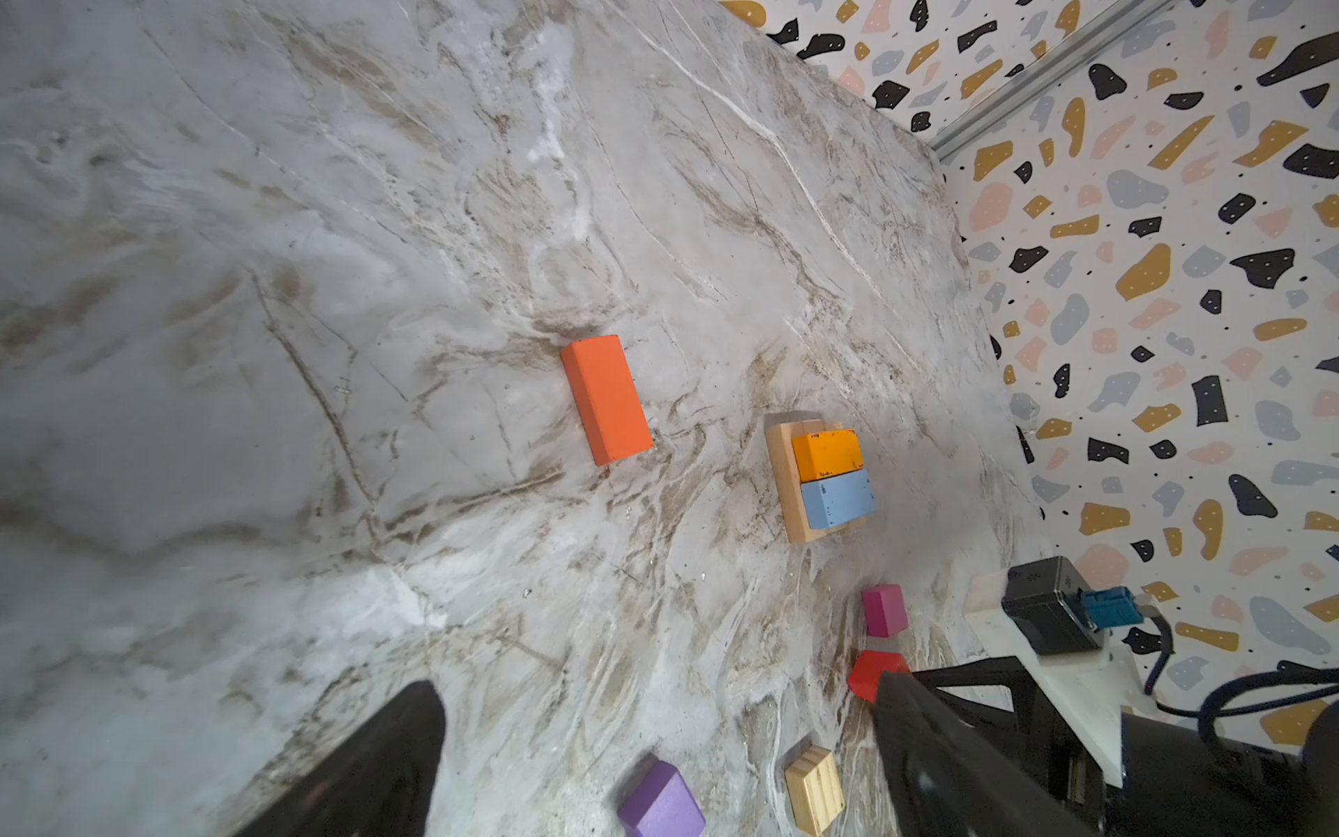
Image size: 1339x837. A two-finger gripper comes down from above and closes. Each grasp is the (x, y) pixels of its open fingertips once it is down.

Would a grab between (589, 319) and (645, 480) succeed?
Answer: Yes

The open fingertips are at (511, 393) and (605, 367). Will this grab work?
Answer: No

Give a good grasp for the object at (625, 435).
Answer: [[544, 437], [652, 374]]

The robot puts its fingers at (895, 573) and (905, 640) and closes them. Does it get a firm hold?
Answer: No

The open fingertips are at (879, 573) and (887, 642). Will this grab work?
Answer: Yes

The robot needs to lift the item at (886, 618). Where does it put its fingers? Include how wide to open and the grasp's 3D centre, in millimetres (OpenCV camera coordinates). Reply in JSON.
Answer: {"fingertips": [[872, 565], [887, 654]], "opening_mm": 60, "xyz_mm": [163, 121, 359]}

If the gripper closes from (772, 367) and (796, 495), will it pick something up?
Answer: No

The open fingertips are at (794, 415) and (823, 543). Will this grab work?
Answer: Yes

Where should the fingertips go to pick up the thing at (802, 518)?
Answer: [[793, 414], [825, 543]]

